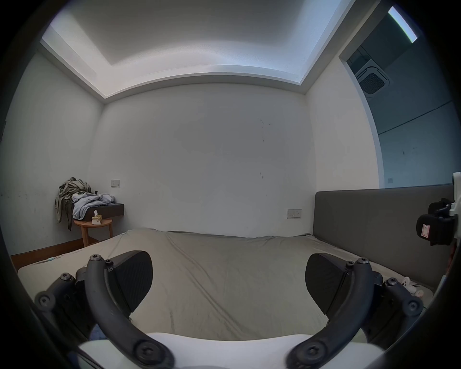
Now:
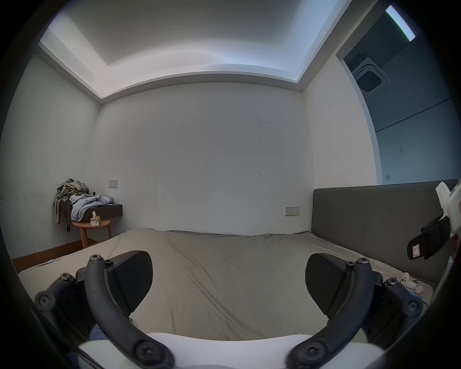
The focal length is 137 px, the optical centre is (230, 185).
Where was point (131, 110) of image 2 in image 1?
[135, 110]
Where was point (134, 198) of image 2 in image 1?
[136, 198]
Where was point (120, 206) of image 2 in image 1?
[122, 205]
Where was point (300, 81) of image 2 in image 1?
[304, 83]
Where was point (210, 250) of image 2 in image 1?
[210, 252]
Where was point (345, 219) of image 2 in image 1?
[347, 222]
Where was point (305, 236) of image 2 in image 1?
[306, 239]
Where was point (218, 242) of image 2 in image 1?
[219, 243]
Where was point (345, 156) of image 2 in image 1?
[347, 159]
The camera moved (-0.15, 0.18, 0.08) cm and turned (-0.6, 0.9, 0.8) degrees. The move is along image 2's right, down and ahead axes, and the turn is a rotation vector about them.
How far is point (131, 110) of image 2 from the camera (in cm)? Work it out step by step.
Match in image 1: (135, 110)
Lens distortion: too large to triangulate
Estimated depth: about 139.6 cm
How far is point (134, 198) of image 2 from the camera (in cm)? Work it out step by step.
Match in image 1: (136, 198)
Lens distortion: too large to triangulate
Estimated depth: about 133.9 cm
